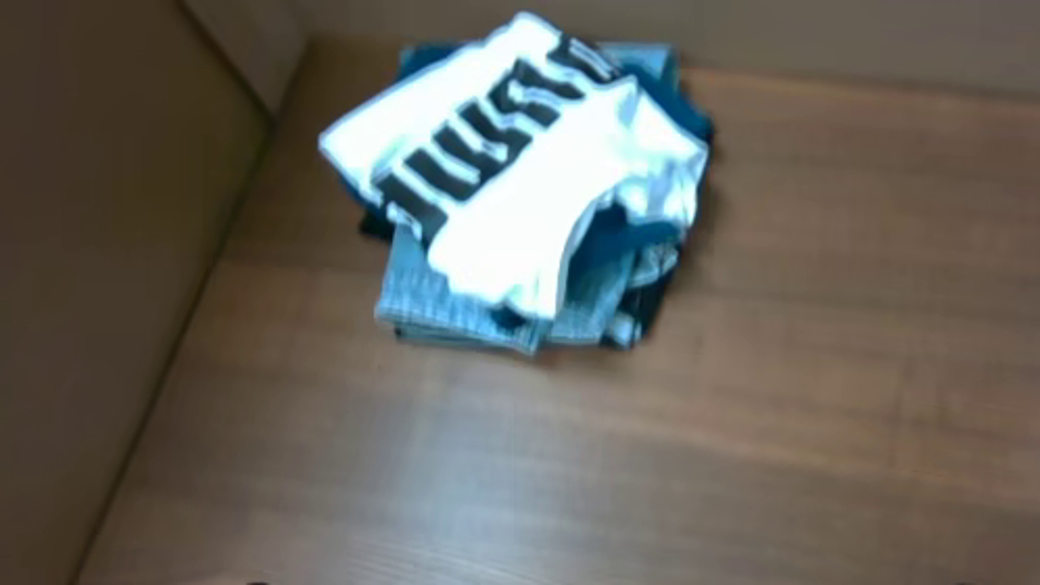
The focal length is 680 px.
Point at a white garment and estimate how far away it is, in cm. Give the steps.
Pixel: (518, 138)
Edges: (429, 253), (617, 72)
Size in the image = sqrt((617 - 429)^2 + (253 - 72)^2) = 261 px
Physical size: about 20.7 cm
Distance = focal length * physical size / size in the image = 680 * 20.7 / 261 = 53.9 cm
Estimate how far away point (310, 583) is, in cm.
53.4
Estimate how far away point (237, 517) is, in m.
0.559
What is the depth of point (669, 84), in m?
0.614
